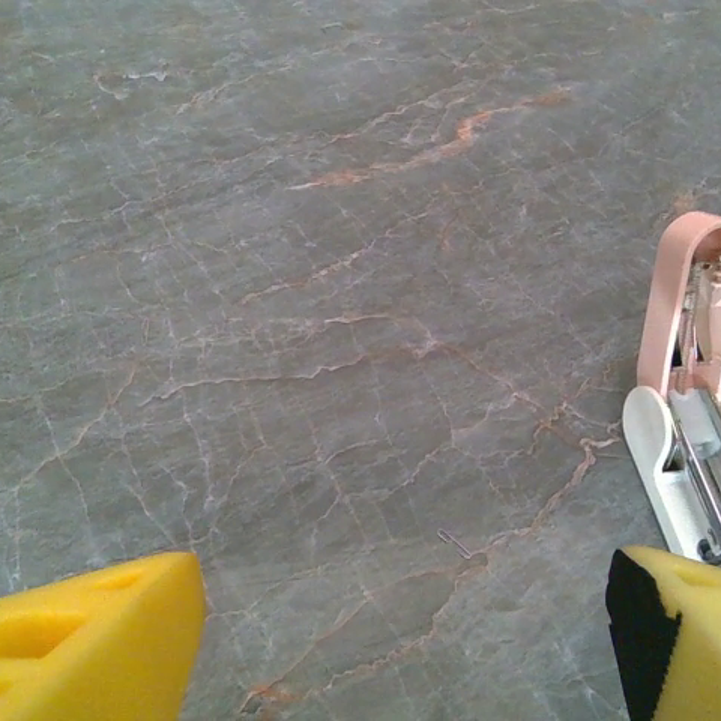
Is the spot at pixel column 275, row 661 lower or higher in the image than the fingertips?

Lower.

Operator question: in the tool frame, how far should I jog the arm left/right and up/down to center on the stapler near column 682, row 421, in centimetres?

Right: 8.7 cm; down: 2.6 cm.

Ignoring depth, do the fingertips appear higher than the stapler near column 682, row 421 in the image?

No.

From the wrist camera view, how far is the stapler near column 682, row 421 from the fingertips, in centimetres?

Roughly 12.9 cm.

